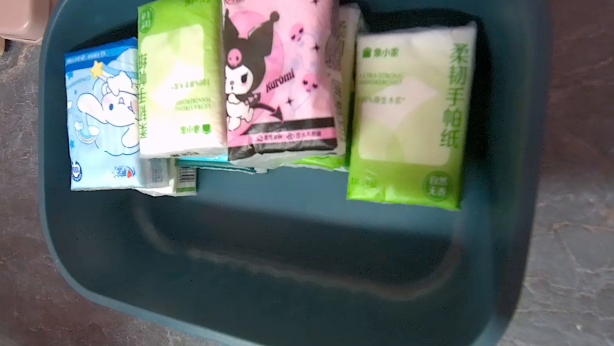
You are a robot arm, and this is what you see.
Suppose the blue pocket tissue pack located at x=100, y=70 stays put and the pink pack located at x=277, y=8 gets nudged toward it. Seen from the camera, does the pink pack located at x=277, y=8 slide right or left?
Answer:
left
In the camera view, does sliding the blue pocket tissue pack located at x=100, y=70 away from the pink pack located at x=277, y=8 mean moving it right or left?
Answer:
left
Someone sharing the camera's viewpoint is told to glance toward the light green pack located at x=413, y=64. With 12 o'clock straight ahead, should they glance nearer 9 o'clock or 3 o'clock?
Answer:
3 o'clock
